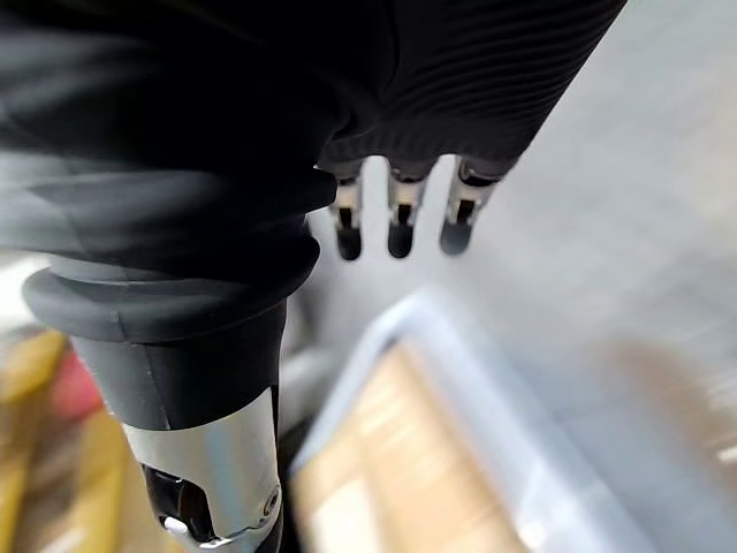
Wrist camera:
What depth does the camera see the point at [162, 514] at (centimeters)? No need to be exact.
8
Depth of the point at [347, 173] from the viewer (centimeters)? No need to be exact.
13
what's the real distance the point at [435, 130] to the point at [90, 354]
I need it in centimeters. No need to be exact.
9
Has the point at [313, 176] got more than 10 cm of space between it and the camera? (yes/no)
no
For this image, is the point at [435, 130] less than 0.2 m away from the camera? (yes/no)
yes
